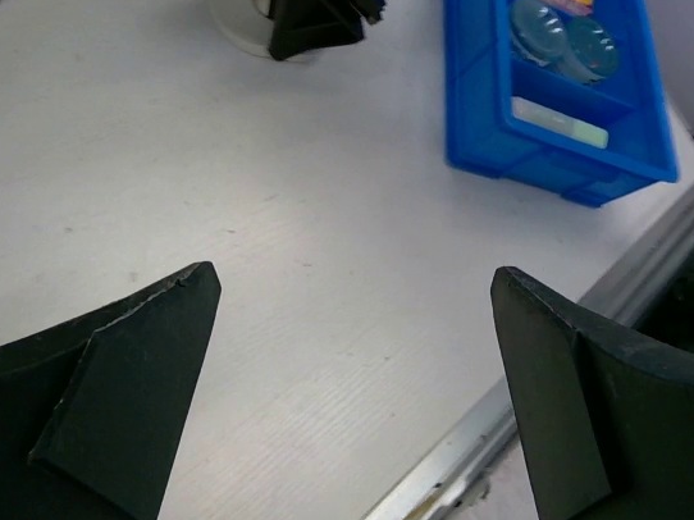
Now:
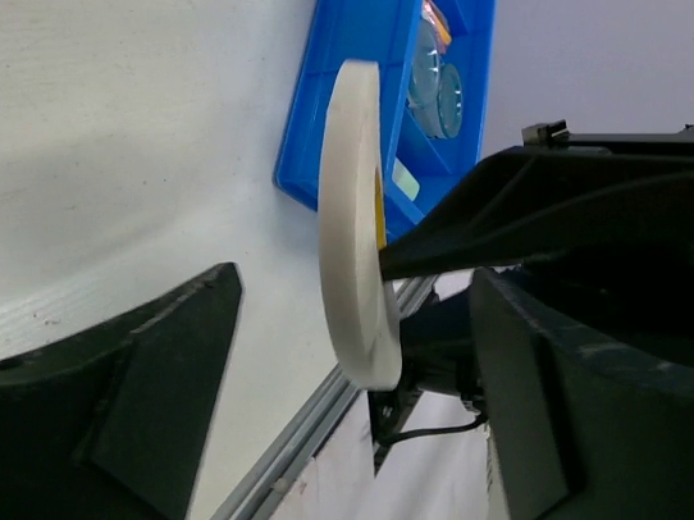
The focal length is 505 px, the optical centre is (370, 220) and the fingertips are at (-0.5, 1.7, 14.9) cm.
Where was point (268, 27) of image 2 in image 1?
[407, 64]
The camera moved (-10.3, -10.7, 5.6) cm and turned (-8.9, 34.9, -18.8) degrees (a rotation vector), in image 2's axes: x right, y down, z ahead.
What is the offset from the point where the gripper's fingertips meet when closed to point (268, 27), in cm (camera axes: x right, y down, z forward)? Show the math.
In image 1: (407, 64)
Lens distortion: small
Corrected for the turn = (407, 64) rotated by (8.9, -34.9, 18.8) degrees = (146, -86)
Disparity in x = 146 - 268 = -122 px
Pixels from centre = 146 - 370 = -224 px
Depth = (focal length * move right - pixels from centre * move ahead) / disparity = (505 * (-10.3) - (-224) * 5.6) / (-122) = (-5201.5 - (-1254.4)) / (-122) = -3947.1 / (-122) = 32.4 cm
Right of the camera = (x - centre x) * depth / focal length = (268 - 370) * 32.4 / 505 = -6.5 cm
Down from the camera = (y - centre y) * depth / focal length = (27 - 220) * 32.4 / 505 = -12.4 cm
From the fingertips = (right, down, depth) - fingertips = (-6.5, -12.4, 32.4) - (-0.5, 1.7, 14.9) = (-6.0, -14.1, 17.5) cm
Between the fingers? no
